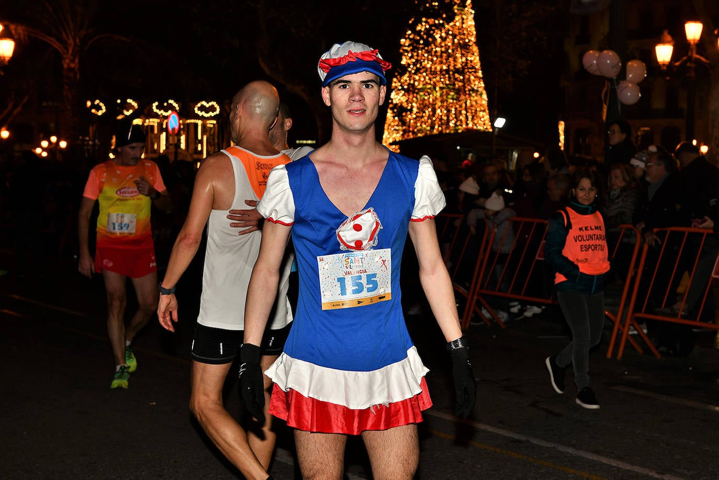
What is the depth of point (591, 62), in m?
13.859
